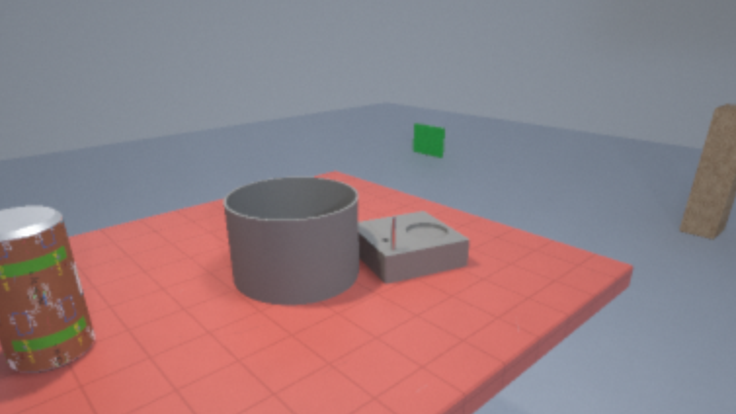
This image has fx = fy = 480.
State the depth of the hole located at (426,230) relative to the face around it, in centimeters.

approximately 0.6 cm

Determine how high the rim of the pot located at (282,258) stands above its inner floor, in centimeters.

approximately 8.8 cm

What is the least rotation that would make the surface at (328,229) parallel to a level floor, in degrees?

approximately 90°

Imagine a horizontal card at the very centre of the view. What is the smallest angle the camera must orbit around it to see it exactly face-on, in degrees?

approximately 70°

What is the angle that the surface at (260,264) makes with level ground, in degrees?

approximately 90°

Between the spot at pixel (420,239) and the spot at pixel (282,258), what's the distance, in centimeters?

approximately 16.6 cm

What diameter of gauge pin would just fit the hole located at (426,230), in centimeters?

approximately 4.9 cm

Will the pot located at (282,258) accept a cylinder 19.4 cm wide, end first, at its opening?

no

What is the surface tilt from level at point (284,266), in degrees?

approximately 90°

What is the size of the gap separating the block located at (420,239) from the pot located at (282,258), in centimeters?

approximately 0.9 cm

